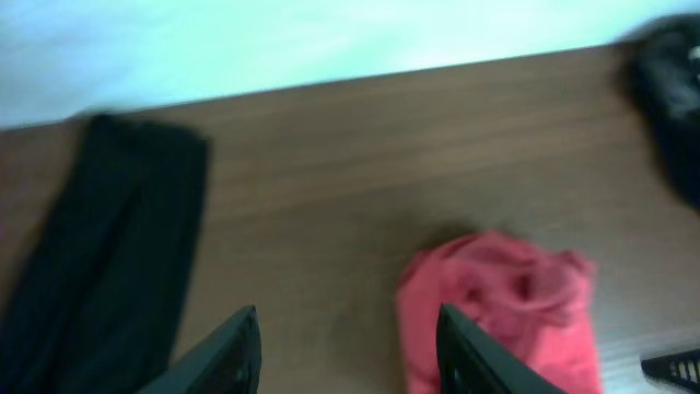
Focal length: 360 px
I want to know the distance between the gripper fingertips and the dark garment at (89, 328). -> about 13.9 in
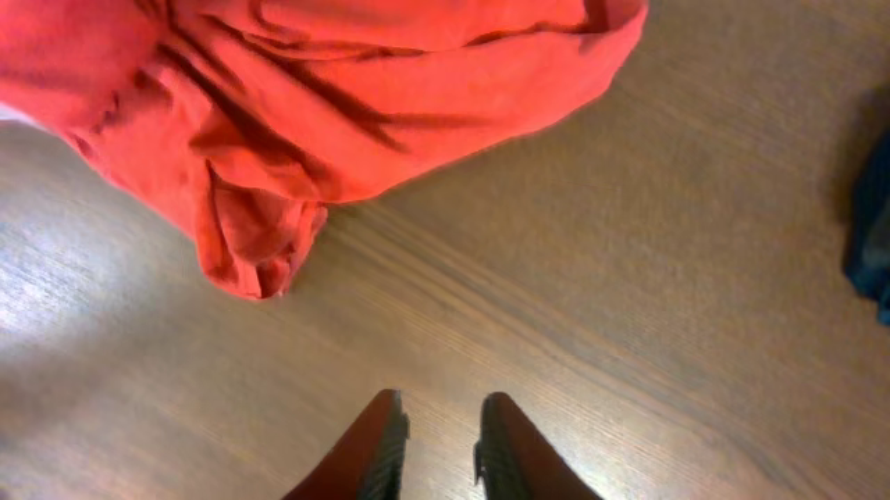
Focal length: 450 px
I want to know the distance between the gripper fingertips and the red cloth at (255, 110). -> about 10.2 in
